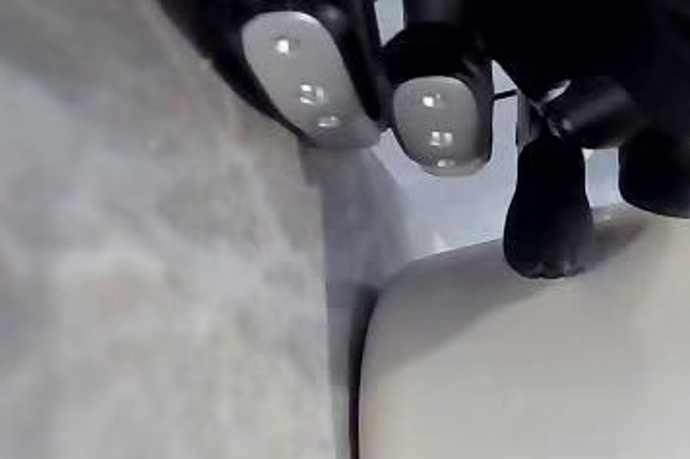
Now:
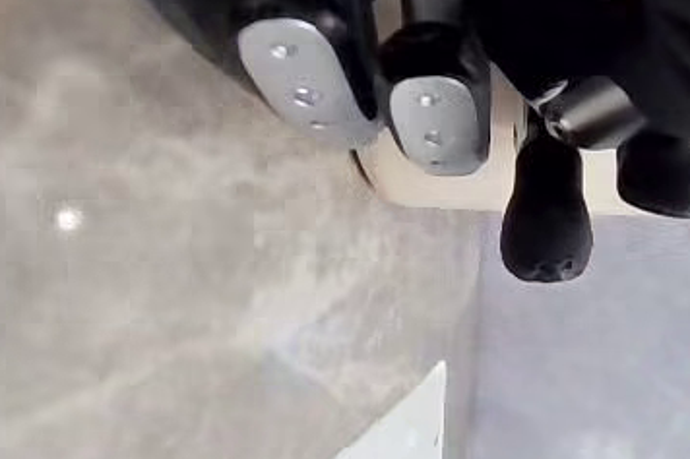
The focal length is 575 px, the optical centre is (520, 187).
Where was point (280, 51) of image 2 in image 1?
on the gripper
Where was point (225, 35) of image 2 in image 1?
on the gripper
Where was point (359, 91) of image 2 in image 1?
on the gripper
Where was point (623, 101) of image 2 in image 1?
on the gripper
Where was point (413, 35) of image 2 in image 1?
on the gripper
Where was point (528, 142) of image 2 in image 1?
on the gripper
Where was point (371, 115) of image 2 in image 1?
on the gripper
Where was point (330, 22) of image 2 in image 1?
on the gripper
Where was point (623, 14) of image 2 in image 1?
on the gripper
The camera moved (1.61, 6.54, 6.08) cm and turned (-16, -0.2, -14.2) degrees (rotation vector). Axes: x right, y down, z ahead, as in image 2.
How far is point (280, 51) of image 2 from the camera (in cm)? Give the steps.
Same point in image 1: it moves with the camera, so can't triangulate
Estimated depth ≈ 8.7 cm
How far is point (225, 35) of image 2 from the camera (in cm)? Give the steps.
Same point in image 1: it moves with the camera, so can't triangulate
Estimated depth ≈ 9.4 cm
